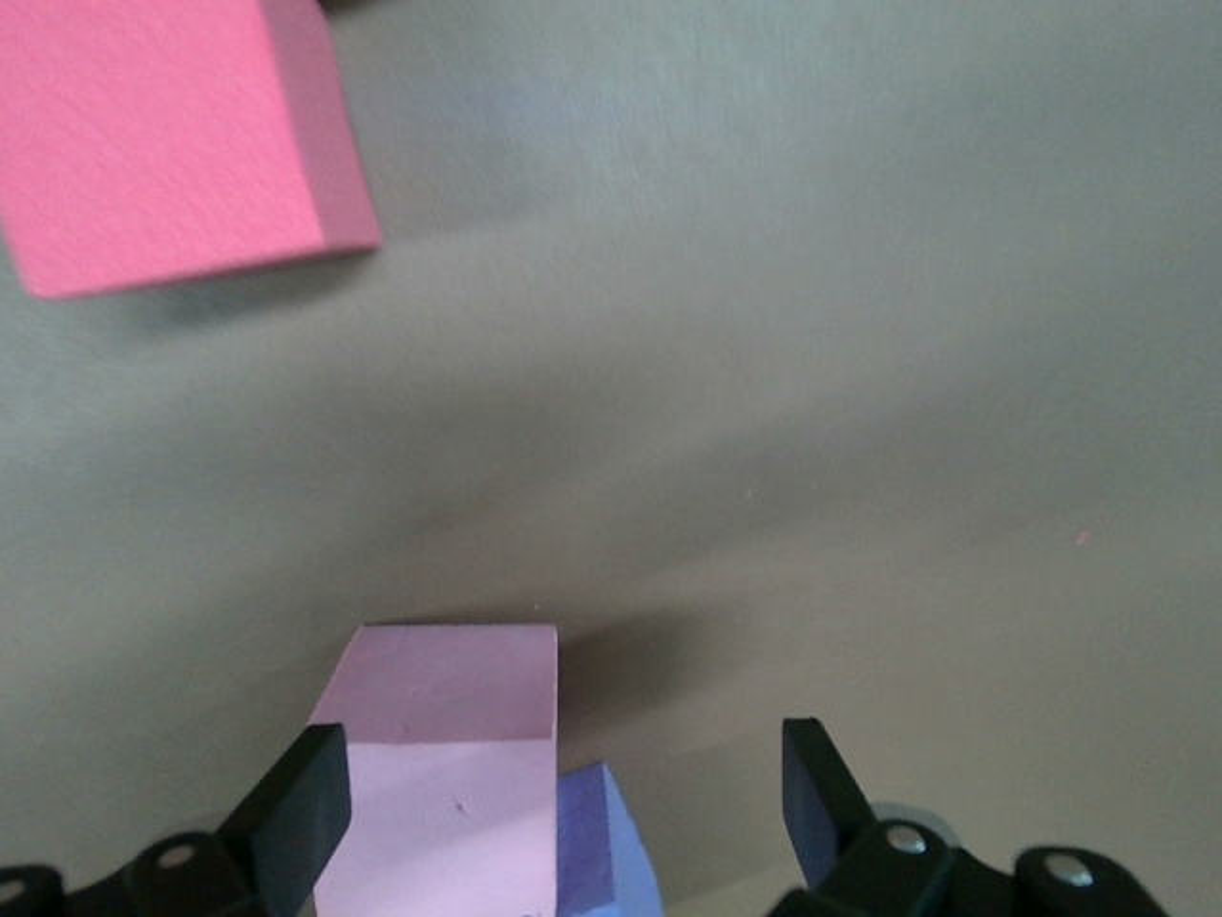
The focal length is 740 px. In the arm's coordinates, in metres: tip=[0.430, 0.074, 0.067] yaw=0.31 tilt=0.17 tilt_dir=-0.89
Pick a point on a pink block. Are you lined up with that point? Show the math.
Pink block: at (449, 767)
Where the gripper would land: (564, 590)
Gap right in the image ≈ -0.029 m
Gap up in the image ≈ -0.020 m
Image right, in the arm's axes = (cos(yaw), sin(yaw)) = (cos(0.31), sin(0.31)) = (0.952, 0.305)
Image up, in the arm's axes = (-sin(yaw), cos(yaw)) = (-0.305, 0.952)
Move = gap right · image right + gap up · image up = -0.029 · (0.952, 0.305) + (-0.020) · (-0.305, 0.952) = (-0.022, -0.028) m
New position = tip + move = (0.430, 0.074) + (-0.022, -0.028) = (0.408, 0.046) m
Length of the move = √((-0.022)² + (-0.028)²) = 0.036 m
Lined up (within 0.02 m)? 0.036 ≥ 0.02, so no
